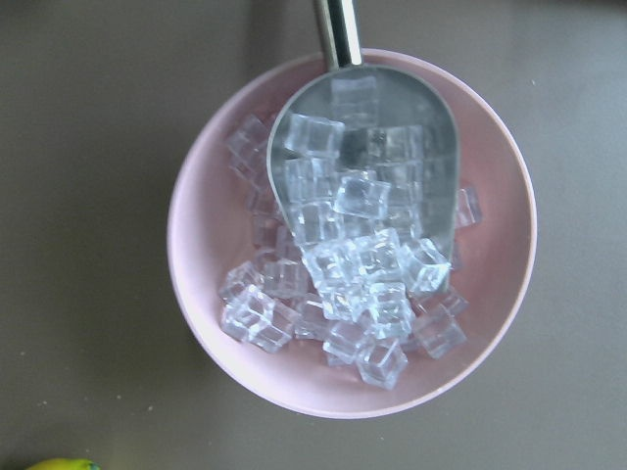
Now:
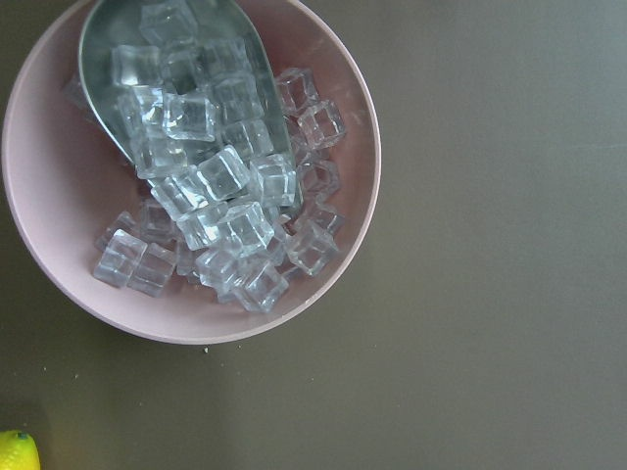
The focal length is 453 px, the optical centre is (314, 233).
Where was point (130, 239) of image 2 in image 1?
[261, 295]
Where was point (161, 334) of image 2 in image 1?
[293, 402]
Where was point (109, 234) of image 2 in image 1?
[236, 285]
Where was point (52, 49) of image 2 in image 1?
[236, 104]
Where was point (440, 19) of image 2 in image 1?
[559, 114]
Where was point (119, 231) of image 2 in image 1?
[252, 287]
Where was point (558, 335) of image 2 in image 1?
[610, 425]
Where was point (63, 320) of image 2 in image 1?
[146, 350]
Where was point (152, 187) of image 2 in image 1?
[303, 254]
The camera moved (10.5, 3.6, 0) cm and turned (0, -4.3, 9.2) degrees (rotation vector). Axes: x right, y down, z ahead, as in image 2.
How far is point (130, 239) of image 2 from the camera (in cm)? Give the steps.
Same point in image 1: (261, 295)
Lens distortion: small
Corrected for the turn = (261, 295) rotated by (0, 4.3, -9.2) degrees = (306, 300)
Shift in x = 306 - 130 = 176 px
Pixels from centre = 306 - 314 = -8 px
Depth = (focal length × move right - pixels from centre × move ahead) / shift = (453 × 10.5 - (-8) × 0) / 176 = (4756.5 - 0) / 176 = 4756.5 / 176 = 27.0 cm
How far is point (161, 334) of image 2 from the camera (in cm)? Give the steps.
Same point in image 1: (293, 402)
Lens distortion: small
Corrected for the turn = (293, 402) rotated by (0, 4.3, -9.2) degrees = (354, 401)
Shift in x = 354 - 161 = 193 px
Pixels from centre = 354 - 314 = 40 px
Depth = (focal length × move right - pixels from centre × move ahead) / shift = (453 × 10.5 - 40 × 0) / 193 = (4756.5 - 0) / 193 = 4756.5 / 193 = 24.6 cm
